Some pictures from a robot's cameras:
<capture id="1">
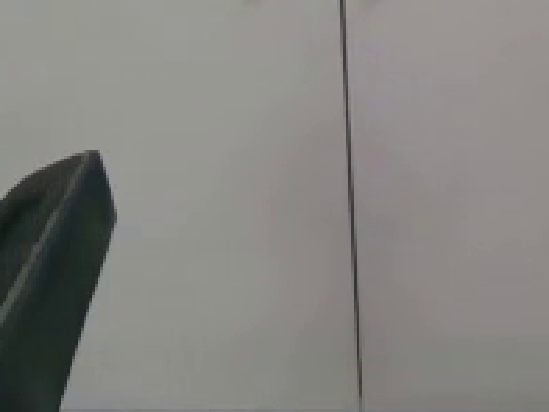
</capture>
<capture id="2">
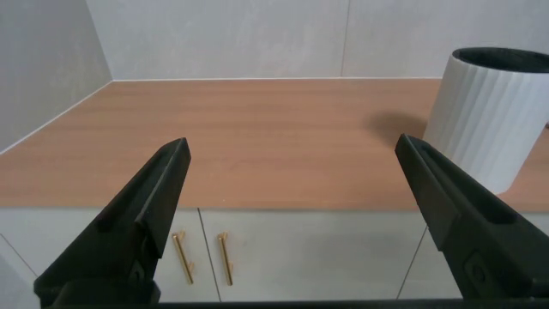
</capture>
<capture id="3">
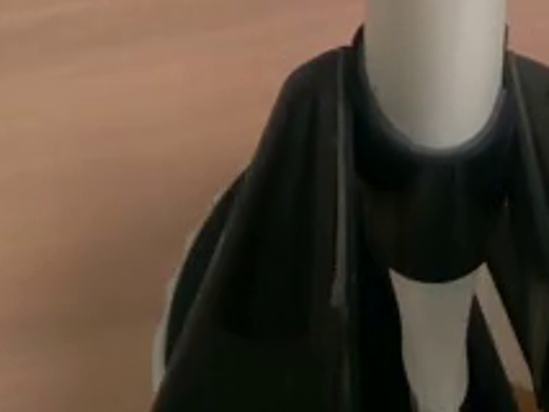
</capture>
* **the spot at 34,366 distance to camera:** 40 cm
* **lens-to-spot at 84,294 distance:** 43 cm
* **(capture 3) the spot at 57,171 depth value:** 48 cm
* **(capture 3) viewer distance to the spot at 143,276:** 43 cm
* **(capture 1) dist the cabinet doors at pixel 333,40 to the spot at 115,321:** 34 cm
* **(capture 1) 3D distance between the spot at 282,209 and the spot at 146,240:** 12 cm
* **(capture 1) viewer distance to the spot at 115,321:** 83 cm
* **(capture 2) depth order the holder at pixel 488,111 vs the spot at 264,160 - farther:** The spot at 264,160
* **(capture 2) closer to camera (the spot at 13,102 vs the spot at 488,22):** The spot at 13,102
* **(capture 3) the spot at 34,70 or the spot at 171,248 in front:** The spot at 171,248
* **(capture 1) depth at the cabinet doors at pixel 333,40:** 65 cm
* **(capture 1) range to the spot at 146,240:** 77 cm
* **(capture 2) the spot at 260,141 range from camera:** 60 cm
